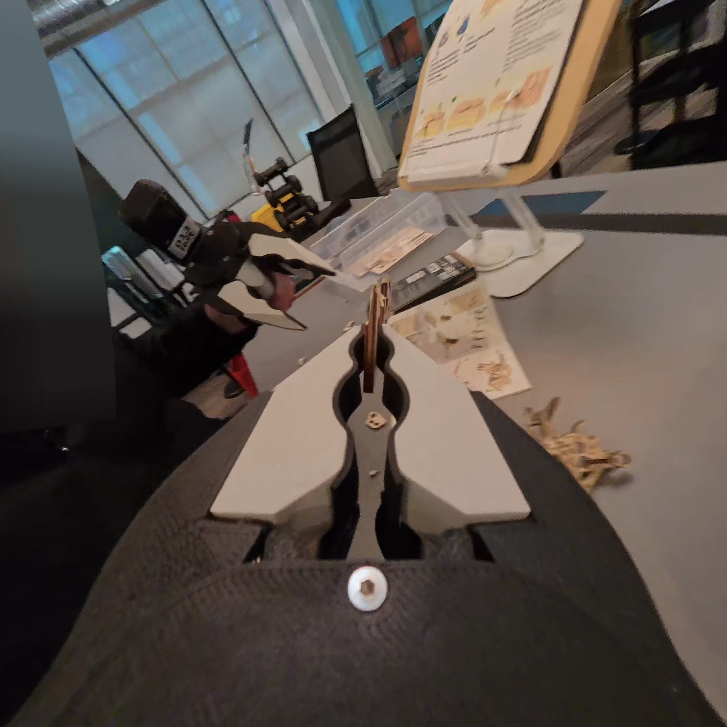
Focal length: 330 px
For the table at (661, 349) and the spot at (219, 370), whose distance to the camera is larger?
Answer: Of the table at (661, 349) and the spot at (219, 370), the one sitting further away is the spot at (219, 370).
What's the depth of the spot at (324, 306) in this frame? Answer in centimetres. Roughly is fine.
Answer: Seen from the camera, the spot at (324, 306) lies at a depth of 80 centimetres.
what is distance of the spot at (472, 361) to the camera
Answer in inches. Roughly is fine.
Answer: The depth of the spot at (472, 361) is 17 inches.
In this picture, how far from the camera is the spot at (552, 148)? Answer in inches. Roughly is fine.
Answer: The z-distance from the camera to the spot at (552, 148) is 14 inches.
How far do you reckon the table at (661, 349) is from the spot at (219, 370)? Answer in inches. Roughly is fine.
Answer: The table at (661, 349) and the spot at (219, 370) are 106 inches apart.
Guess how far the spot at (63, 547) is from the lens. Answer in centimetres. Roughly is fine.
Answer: The distance between the lens and the spot at (63, 547) is 24 centimetres.
